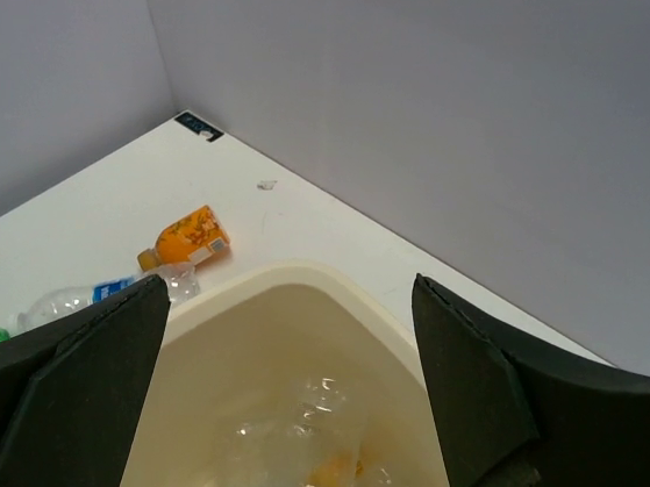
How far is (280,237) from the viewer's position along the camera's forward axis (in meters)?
0.665

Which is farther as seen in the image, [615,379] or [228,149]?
[228,149]

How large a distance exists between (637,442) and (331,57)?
1.849 feet

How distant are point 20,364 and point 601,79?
1.456 feet

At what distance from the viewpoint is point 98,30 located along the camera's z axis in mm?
699

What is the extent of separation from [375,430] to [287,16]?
0.489 metres

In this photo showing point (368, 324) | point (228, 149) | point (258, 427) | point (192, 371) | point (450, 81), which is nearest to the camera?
point (368, 324)

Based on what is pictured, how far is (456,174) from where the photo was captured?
0.537 metres

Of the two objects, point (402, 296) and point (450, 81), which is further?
point (402, 296)

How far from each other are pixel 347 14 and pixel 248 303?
1.208ft

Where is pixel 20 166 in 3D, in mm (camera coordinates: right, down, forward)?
(-494, -124, 712)

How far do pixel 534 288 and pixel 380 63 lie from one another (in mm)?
325

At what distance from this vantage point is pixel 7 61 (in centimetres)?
62.2

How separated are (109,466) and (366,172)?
56.2 centimetres

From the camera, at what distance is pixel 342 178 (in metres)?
0.680

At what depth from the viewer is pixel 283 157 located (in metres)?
0.749

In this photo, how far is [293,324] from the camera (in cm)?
32.8

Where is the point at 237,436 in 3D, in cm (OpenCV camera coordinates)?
(-7.8, 17.3, 40.6)

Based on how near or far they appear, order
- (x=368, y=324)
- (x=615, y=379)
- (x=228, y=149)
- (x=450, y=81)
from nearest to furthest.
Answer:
1. (x=615, y=379)
2. (x=368, y=324)
3. (x=450, y=81)
4. (x=228, y=149)

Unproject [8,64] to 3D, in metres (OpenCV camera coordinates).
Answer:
(-0.454, -0.257, 0.625)

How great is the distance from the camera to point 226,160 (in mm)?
771

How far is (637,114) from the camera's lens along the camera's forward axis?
37.8 centimetres

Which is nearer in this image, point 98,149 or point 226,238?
point 226,238
